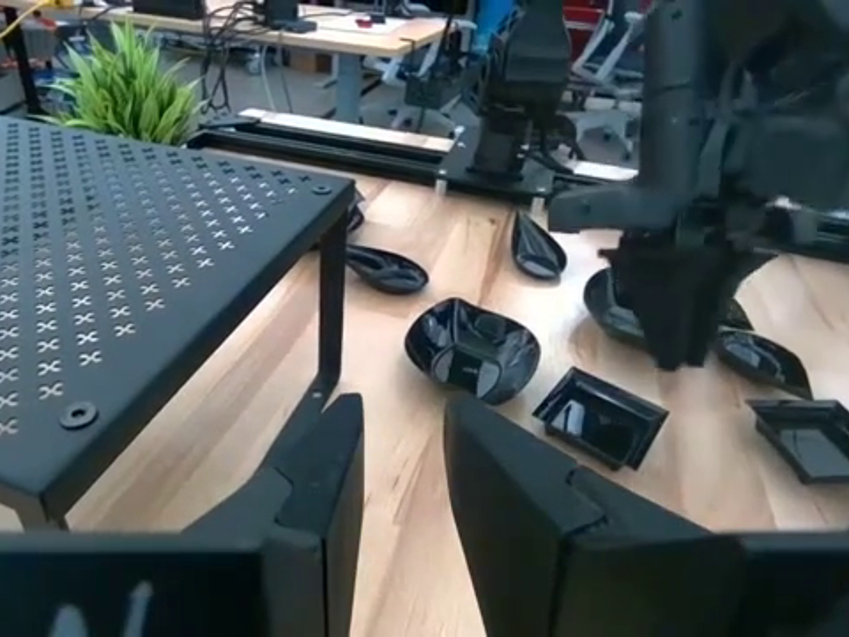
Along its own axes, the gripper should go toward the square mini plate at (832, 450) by 27cm right and 13cm down.
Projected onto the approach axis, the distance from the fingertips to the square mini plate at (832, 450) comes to 19cm.
